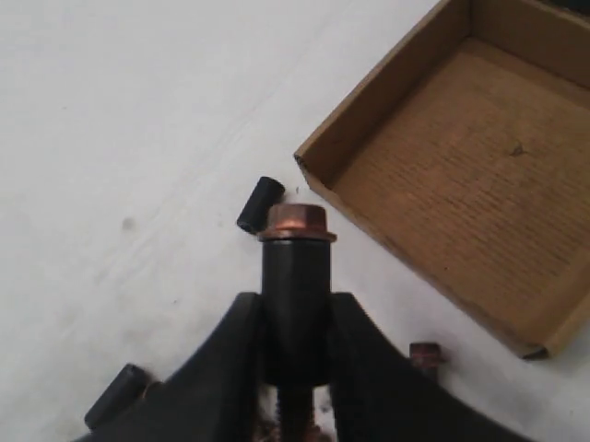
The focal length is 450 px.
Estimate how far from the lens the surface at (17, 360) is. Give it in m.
about 0.283 meters

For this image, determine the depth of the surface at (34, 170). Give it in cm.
about 34.5 centimeters

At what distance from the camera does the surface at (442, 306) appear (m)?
about 0.234 meters

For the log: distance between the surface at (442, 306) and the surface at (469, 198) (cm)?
about 6.3 centimeters

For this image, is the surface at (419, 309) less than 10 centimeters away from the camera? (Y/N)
N

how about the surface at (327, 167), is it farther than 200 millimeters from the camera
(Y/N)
Y

